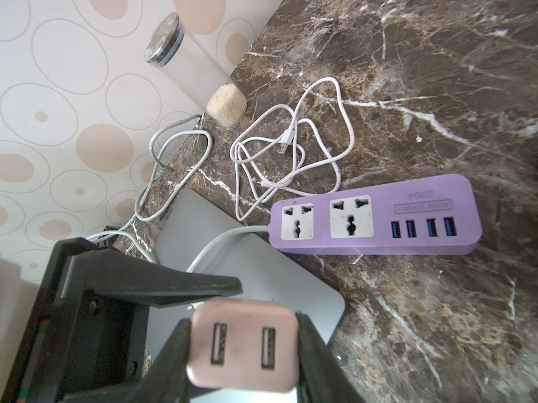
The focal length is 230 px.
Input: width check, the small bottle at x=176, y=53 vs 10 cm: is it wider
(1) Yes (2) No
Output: (2)
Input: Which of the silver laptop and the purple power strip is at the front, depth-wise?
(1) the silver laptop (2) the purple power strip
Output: (2)
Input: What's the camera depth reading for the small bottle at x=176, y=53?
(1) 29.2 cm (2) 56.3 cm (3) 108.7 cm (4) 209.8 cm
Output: (1)
